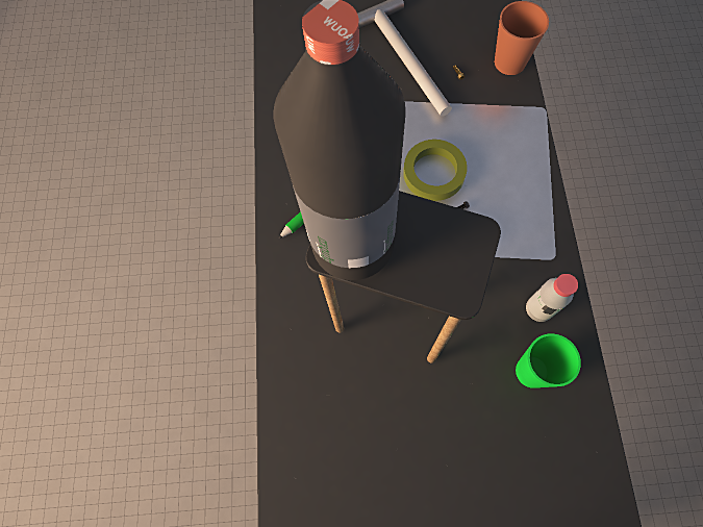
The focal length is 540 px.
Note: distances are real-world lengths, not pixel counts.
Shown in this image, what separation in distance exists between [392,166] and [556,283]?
45.8cm

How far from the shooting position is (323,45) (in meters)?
0.281

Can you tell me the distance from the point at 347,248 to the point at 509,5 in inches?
27.59

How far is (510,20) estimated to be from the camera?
97.2 centimetres

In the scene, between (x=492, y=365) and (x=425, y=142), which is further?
(x=425, y=142)

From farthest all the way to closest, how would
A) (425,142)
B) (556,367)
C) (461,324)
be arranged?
(425,142) → (461,324) → (556,367)

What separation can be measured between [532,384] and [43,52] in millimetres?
2131

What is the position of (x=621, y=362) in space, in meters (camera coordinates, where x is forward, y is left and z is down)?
(1.577, -0.802, 0.296)

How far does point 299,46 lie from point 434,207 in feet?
2.066

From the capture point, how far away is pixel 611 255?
169.0 centimetres

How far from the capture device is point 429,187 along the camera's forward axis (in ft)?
3.015

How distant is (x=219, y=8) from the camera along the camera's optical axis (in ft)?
6.855

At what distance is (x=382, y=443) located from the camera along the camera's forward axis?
80.7cm

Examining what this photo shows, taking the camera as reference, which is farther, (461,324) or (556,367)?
(461,324)

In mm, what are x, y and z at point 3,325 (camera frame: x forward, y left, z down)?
(1697, 1068, 191)

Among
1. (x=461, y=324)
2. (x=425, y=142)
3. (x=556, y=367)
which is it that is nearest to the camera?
(x=556, y=367)

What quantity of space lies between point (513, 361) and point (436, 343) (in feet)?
0.634

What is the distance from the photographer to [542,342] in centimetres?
76.4

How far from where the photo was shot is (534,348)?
2.592 feet

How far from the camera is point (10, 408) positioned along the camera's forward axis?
1611 mm

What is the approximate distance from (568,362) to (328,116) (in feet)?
1.934

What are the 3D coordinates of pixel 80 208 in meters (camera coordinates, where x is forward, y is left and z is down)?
(1.822, 0.898, -0.182)
